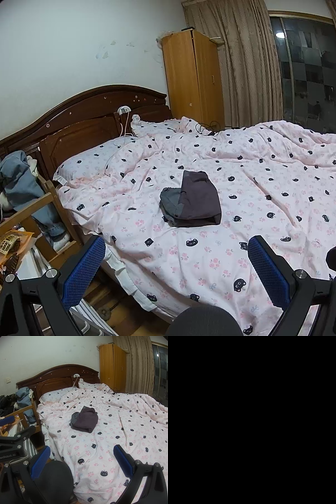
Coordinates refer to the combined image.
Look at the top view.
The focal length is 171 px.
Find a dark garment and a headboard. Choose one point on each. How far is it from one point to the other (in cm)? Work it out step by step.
Dark garment: pixel (193, 199), depth ≈ 50.6 cm
Headboard: pixel (96, 123), depth ≈ 117.3 cm
Gap across the image ≈ 86.5 cm
Depth gap = 117.3 - 50.6 = 66.7 cm
Distance = √(gap across the image² + depth gap²) = √(86.5² + 66.7²) = 109.2 cm
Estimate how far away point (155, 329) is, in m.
0.574
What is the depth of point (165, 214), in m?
0.537
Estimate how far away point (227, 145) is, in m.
0.967
